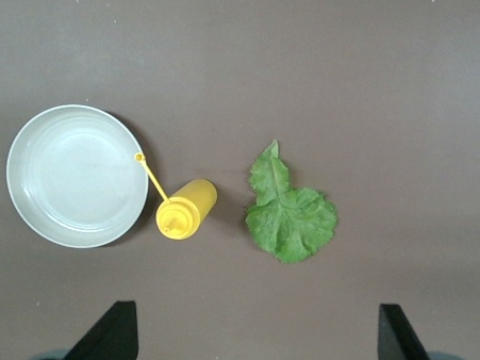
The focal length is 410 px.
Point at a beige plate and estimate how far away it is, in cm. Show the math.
Pixel: (77, 176)
Edges: (57, 107), (94, 246)
Size in the image = sqrt((94 - 57)**2 + (246 - 107)**2) = 144 px
True size ~ 19.6 cm
Distance = focal length * true size / size in the image = 410 * 19.6 / 144 = 55.8 cm
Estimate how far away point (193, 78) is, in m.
0.560
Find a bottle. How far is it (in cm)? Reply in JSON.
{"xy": [184, 210], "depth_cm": 43.0}
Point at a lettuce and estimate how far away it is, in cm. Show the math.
Pixel: (290, 210)
Edges: (249, 173), (316, 249)
Size in the image = sqrt((316 - 249)**2 + (249 - 173)**2) = 101 px
True size ~ 14.1 cm
Distance = focal length * true size / size in the image = 410 * 14.1 / 101 = 57.2 cm
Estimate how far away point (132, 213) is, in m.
0.564
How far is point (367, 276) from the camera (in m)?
0.579
